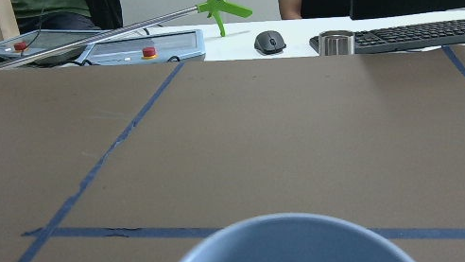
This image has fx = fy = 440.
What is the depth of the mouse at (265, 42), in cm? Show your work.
Physical span ≈ 7.2 cm
Edge pixels: (254, 45), (283, 39)
Span in pixels = sqrt((283 - 254)^2 + (45 - 39)^2) = 30 px
Depth = focal length * physical span / span in pixels = 440 * 7.2 / 30 = 105.6 cm
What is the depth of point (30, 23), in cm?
154.7
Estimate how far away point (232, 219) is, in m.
0.327
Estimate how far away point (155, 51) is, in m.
0.977
